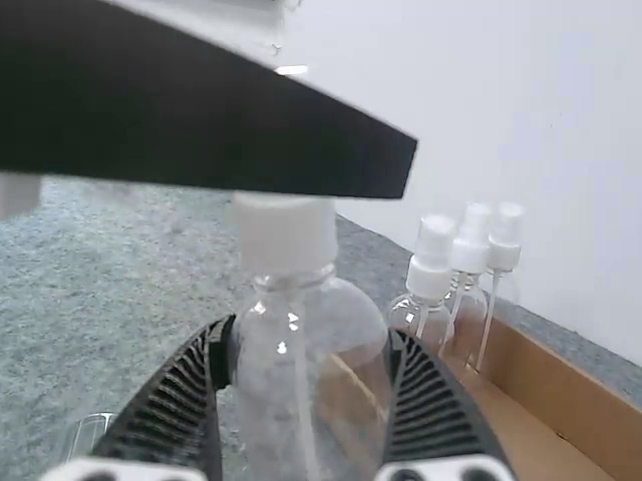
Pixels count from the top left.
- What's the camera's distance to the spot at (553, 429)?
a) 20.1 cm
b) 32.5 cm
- b
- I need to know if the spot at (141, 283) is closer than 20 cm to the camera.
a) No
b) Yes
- a
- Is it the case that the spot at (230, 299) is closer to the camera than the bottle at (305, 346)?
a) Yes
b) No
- b
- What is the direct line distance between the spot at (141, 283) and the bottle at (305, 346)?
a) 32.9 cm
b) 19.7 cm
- a
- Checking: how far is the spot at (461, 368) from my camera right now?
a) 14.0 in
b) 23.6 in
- a
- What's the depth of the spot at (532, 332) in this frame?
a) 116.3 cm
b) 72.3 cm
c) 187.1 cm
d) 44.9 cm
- d
